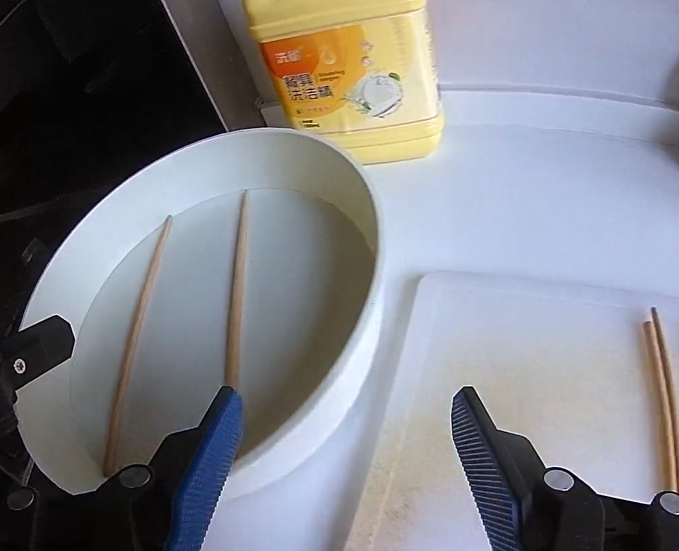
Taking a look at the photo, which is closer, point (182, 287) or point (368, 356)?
point (368, 356)

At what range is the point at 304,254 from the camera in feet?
0.969

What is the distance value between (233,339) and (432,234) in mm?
163

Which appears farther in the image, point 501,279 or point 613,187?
point 613,187

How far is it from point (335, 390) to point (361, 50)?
24.4 cm

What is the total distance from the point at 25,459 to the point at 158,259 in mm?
232

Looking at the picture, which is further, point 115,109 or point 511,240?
point 115,109

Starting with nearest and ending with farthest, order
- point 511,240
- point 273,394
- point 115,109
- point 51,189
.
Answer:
point 273,394 → point 511,240 → point 115,109 → point 51,189

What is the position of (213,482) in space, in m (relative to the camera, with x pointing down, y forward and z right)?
(0.047, 0.084, -0.030)

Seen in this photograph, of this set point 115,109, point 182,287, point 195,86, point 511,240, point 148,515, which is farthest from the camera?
point 115,109

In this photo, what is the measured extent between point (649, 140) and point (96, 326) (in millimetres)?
551

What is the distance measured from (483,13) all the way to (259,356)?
0.340 m

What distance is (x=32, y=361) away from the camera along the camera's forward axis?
116 mm

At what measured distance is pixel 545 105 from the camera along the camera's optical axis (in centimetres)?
34.1

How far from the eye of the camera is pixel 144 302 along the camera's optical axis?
306mm

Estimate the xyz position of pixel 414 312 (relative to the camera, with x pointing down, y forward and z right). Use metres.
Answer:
(0.023, 0.258, 0.047)

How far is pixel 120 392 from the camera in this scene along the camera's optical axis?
0.259 metres

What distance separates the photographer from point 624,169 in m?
0.301

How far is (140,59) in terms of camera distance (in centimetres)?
32.2

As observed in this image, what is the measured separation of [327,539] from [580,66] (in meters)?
0.429

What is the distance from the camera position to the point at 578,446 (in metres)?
0.178

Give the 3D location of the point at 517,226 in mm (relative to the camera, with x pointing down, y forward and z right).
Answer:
(-39, 290, 134)

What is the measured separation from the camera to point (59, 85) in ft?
1.168
